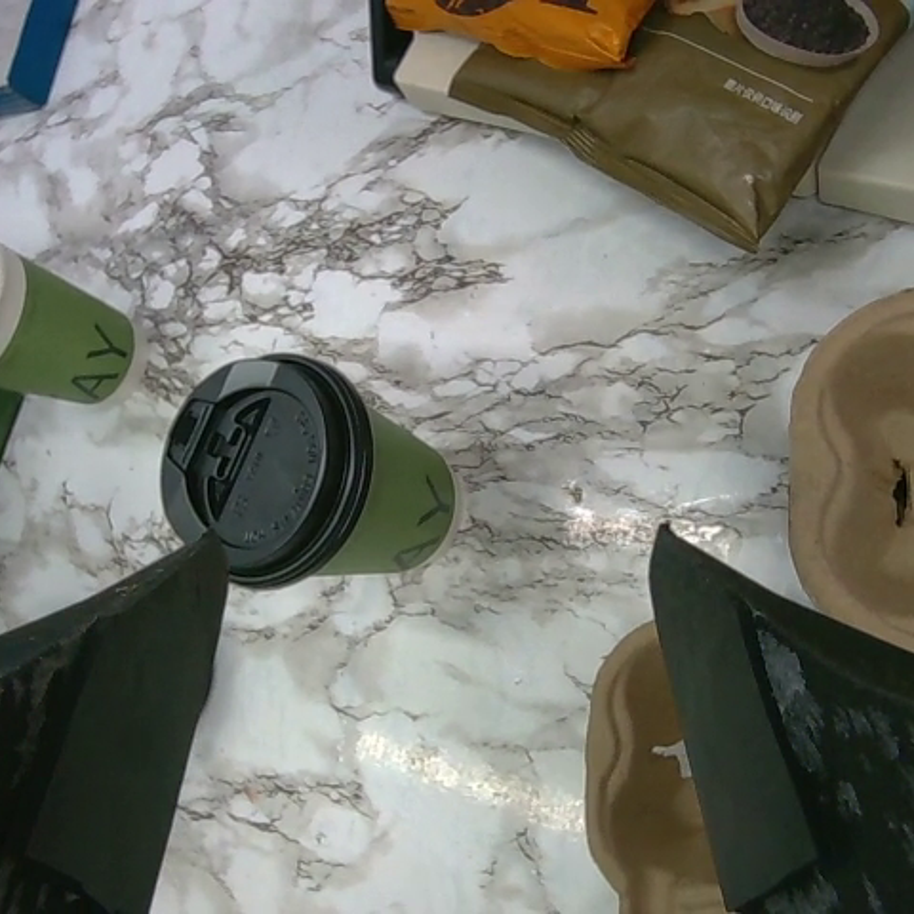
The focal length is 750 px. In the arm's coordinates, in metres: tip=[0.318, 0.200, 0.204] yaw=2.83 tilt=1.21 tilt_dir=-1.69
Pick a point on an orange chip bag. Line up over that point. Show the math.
Orange chip bag: at (560, 33)
Going straight down, the gripper lands at: (660, 624)
Offset right in the image ≈ -0.001 m
Offset up in the image ≈ 0.235 m
Image right, in the arm's axes = (cos(yaw), sin(yaw)) = (cos(2.83), sin(2.83)) = (-0.952, 0.307)
Image up, in the arm's axes = (-sin(yaw), cos(yaw)) = (-0.307, -0.952)
Move = offset right · image right + offset up · image up = -0.001 · (-0.952, 0.307) + 0.235 · (-0.307, -0.952) = (-0.071, -0.224) m
Target = tip + move = (0.318, 0.200) + (-0.071, -0.224) = (0.247, -0.024) m
Distance to move = √((-0.071)² + (-0.224)²) = 0.235 m
Lined up already (within 0.02 m)? 0.235 ≥ 0.02, so no
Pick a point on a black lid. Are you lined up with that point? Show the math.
Black lid: at (267, 448)
Going straight down, the gripper lands at: (660, 624)
Offset right in the image ≈ -0.110 m
Offset up in the image ≈ 0.060 m
Image right, in the arm's axes = (cos(yaw), sin(yaw)) = (cos(2.83), sin(2.83)) = (-0.952, 0.307)
Image up, in the arm's axes = (-sin(yaw), cos(yaw)) = (-0.307, -0.952)
Move = offset right · image right + offset up · image up = -0.110 · (-0.952, 0.307) + 0.060 · (-0.307, -0.952) = (0.086, -0.091) m
Target = tip + move = (0.318, 0.200) + (0.086, -0.091) = (0.404, 0.109) m
Distance to move = √(0.086² + (-0.091)²) = 0.125 m
Lined up (within 0.02 m)? 0.125 ≥ 0.02, so no
